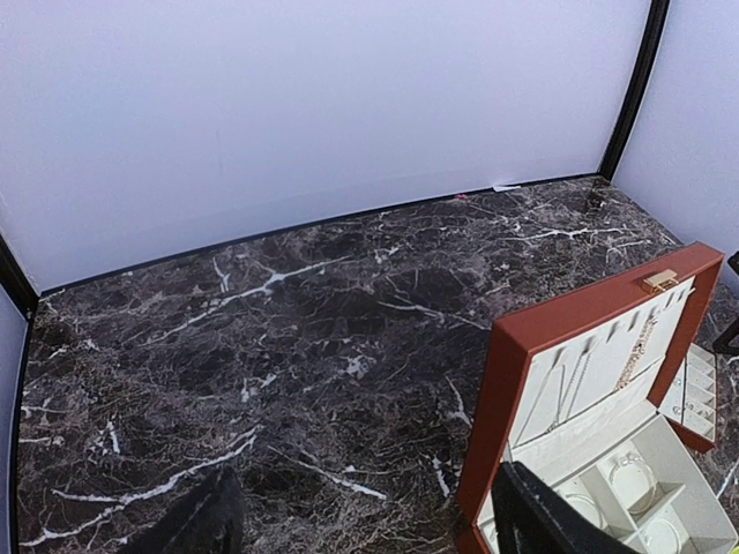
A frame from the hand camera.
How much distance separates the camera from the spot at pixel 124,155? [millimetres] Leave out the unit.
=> 416
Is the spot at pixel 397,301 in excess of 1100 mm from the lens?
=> No
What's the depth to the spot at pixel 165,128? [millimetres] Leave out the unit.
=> 419
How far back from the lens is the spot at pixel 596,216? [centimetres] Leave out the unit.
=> 64.4
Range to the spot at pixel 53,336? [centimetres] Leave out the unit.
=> 40.1
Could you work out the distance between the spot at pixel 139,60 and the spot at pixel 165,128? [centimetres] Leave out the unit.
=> 9.3
